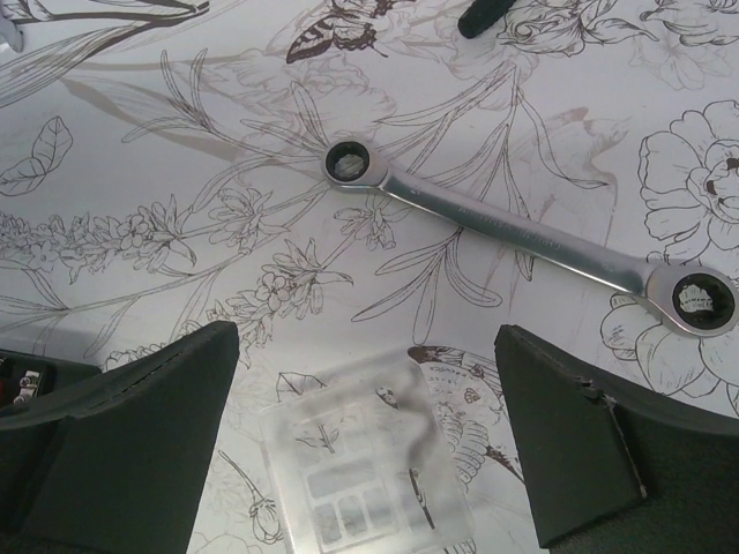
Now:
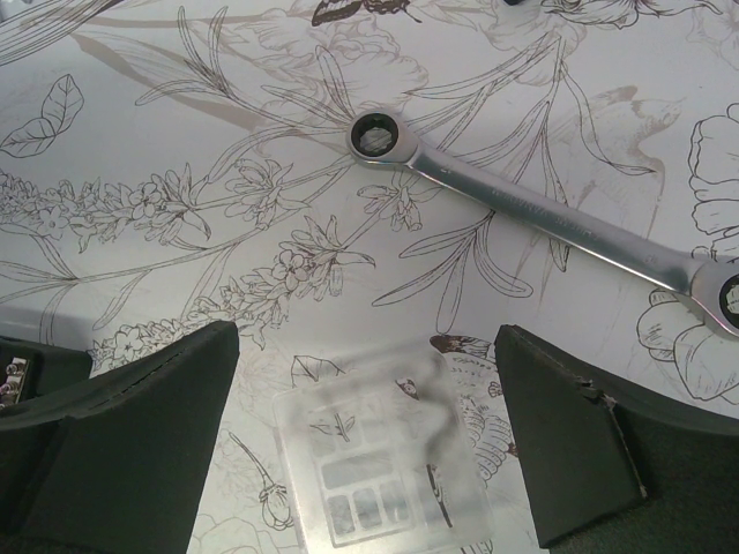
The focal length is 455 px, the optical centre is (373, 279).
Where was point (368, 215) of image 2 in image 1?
[345, 236]
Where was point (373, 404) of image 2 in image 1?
[356, 415]
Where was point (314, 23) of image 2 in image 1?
[288, 61]
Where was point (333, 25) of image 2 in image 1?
[306, 62]
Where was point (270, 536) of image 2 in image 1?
[261, 550]
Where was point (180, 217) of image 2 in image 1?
[167, 246]
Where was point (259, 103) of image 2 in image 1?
[239, 136]
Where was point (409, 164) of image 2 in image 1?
[381, 187]
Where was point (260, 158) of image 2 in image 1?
[241, 187]
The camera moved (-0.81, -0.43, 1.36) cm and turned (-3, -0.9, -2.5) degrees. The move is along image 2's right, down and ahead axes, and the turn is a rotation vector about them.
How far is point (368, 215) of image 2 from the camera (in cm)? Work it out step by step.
Match in image 1: (345, 236)
Lens distortion: small
Without the rotation = (345, 236) rotated by (3, 0.9, 2.5) degrees = (354, 211)
Disparity in x = 354 − 368 = -14 px
Pixels from centre = 354 − 373 = -19 px
Depth = (focal length × move right − pixels from centre × move ahead) / disparity = (455 × (-0.81) − (-19) × 1.36) / (-14) = (-368.55 − (-25.84)) / (-14) = -342.71 / (-14) = 24.5 cm
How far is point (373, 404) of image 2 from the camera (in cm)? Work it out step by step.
Match in image 1: (356, 415)
Lens distortion: small
Without the rotation = (356, 415) rotated by (3, 0.9, 2.5) degrees = (358, 389)
Disparity in x = 358 − 373 = -15 px
Pixels from centre = 358 − 373 = -15 px
Depth = (focal length × move right − pixels from centre × move ahead) / disparity = (455 × (-0.81) − (-15) × 1.36) / (-15) = (-368.55 − (-20.4)) / (-15) = -348.15 / (-15) = 23.2 cm
